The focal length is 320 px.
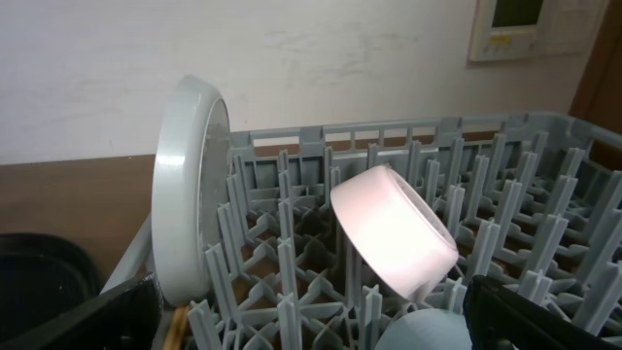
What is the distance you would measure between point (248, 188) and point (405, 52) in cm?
37.8

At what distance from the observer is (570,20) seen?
0.56 meters

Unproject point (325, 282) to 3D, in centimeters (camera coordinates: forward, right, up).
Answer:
(29.0, 1.6, -10.0)

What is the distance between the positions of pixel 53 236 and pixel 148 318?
38.5cm

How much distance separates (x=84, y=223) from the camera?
0.43 m

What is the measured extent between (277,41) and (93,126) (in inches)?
15.10

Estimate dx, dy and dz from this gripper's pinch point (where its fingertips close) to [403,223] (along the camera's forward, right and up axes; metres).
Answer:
(0.127, 0.067, 0.000)

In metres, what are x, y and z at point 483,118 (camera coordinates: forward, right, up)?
(0.430, 0.240, 0.077)

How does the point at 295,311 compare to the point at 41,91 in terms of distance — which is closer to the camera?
the point at 295,311

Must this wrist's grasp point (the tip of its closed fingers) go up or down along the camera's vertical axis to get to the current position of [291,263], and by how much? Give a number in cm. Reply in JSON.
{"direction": "down", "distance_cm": 3.5}

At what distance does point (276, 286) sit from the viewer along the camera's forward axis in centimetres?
29.6

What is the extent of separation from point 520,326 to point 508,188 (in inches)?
10.79

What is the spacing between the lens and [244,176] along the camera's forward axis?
16.65 inches

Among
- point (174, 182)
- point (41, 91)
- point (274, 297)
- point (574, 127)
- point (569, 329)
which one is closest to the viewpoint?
point (569, 329)

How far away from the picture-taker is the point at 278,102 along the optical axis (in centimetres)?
59.6

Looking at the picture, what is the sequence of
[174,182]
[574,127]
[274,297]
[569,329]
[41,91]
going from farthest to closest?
[41,91]
[574,127]
[274,297]
[174,182]
[569,329]

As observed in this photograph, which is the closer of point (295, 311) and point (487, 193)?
point (295, 311)

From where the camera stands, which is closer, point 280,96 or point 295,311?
point 295,311

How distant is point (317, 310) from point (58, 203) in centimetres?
45.2

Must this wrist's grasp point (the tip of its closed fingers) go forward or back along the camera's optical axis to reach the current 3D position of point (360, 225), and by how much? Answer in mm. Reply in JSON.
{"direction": "forward", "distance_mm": 132}

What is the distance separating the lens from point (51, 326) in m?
0.06

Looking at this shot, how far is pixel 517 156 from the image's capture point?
45.3 centimetres

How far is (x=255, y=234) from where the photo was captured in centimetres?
36.8

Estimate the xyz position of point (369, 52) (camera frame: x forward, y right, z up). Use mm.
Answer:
(565, 111, 218)

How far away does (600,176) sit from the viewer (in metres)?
0.36

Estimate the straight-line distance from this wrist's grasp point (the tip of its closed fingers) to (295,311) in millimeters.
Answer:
115

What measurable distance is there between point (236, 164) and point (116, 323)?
349 millimetres
